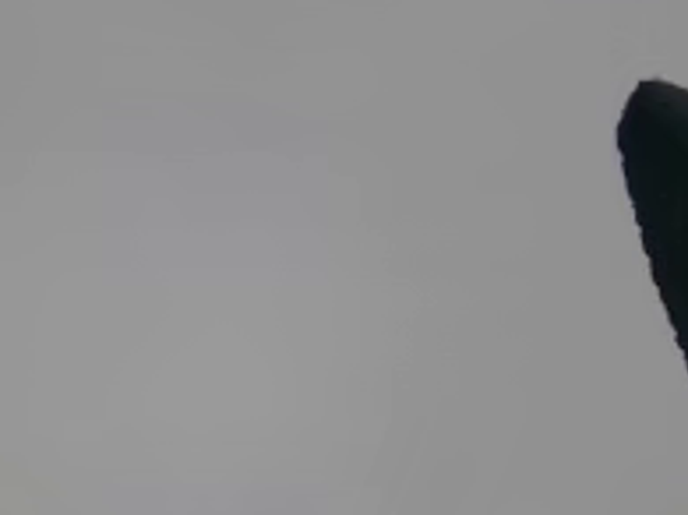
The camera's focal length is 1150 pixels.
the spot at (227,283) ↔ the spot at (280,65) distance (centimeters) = 9.3
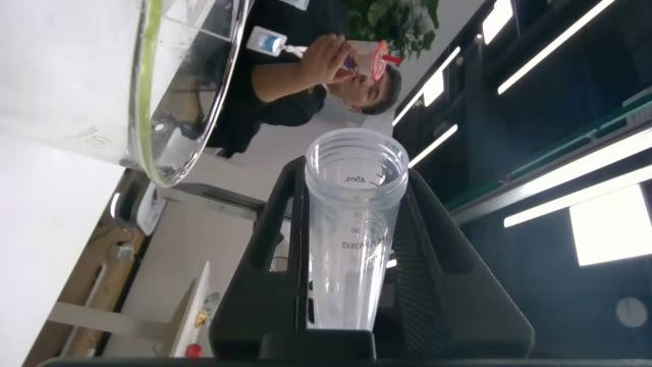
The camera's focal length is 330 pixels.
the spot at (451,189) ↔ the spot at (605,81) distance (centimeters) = 204.6
